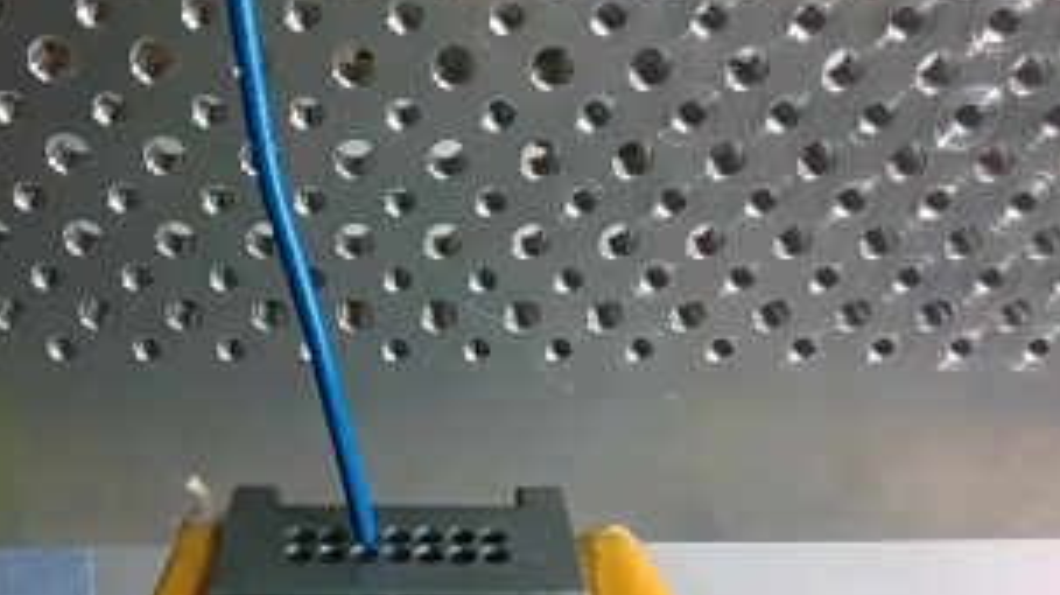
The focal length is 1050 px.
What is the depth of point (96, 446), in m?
0.27
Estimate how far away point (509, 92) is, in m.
0.22
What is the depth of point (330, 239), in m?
0.24
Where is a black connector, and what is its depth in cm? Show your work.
Position in the image: (393, 579)
Edge pixels: (211, 577), (578, 577)
Size in pixels = 578 - 211 = 367 px
Actual size: about 4.1 cm
Distance = focal length * actual size / size in pixels = 1050 * 4.1 / 367 = 11.7 cm
